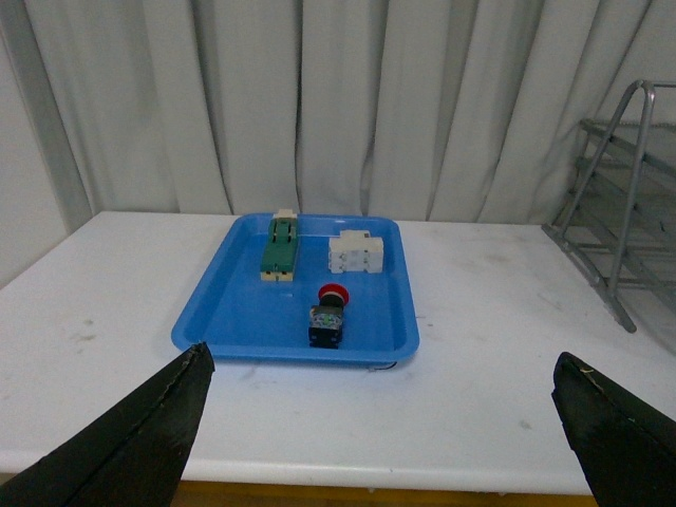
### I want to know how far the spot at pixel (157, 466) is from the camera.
The estimated depth of the spot at pixel (157, 466) from the camera is 78 mm.

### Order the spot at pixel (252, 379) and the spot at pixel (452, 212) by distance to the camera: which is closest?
Weighing the spot at pixel (252, 379) against the spot at pixel (452, 212) for camera distance, the nearer is the spot at pixel (252, 379).

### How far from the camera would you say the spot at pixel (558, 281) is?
The spot at pixel (558, 281) lies at roughly 592 mm from the camera.

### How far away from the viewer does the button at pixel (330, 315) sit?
The button at pixel (330, 315) sits 466 mm from the camera.

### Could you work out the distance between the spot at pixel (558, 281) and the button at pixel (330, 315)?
In the real scene, the spot at pixel (558, 281) and the button at pixel (330, 315) are separated by 344 mm, point to point.

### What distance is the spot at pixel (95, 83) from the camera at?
The distance between the camera and the spot at pixel (95, 83) comes out to 625 mm.

